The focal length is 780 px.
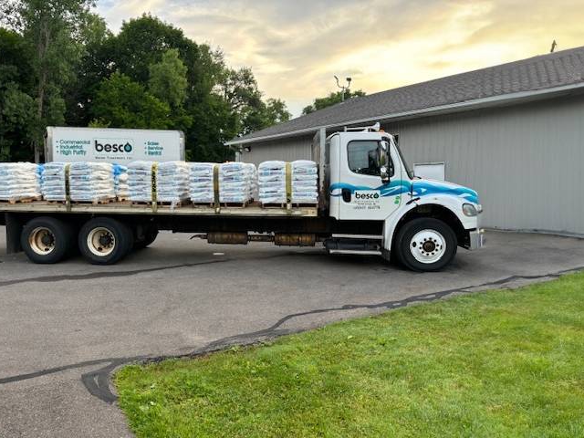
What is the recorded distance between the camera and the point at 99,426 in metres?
4.39

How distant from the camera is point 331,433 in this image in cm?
430

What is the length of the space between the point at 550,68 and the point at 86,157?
11636 millimetres

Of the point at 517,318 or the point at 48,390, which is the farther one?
the point at 517,318

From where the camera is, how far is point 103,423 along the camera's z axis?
444 cm

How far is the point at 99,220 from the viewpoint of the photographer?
11.9m

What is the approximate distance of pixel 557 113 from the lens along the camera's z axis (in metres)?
16.8

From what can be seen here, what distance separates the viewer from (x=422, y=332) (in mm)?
6901

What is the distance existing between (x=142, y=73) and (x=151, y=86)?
10.2ft

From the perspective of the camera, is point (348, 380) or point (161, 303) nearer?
point (348, 380)

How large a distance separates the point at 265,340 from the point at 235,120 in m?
54.9

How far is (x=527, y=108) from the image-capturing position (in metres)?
17.3

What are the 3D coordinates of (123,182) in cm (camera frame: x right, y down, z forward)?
(-262, -57, 1182)

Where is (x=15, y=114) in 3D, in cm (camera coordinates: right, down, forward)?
(-1455, -549, 3963)

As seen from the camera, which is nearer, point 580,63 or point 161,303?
point 161,303

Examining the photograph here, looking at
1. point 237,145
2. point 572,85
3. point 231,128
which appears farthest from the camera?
point 231,128

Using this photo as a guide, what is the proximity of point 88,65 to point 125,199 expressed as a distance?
44564 mm

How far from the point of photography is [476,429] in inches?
174

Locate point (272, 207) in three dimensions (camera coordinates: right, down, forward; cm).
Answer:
(-33, -17, 1146)

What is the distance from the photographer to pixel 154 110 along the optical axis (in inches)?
1849

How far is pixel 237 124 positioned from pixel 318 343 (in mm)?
55324

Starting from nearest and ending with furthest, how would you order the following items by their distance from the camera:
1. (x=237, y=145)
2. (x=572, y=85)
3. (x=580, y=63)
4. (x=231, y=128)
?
1. (x=572, y=85)
2. (x=580, y=63)
3. (x=237, y=145)
4. (x=231, y=128)

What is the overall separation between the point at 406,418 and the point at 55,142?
1628 centimetres
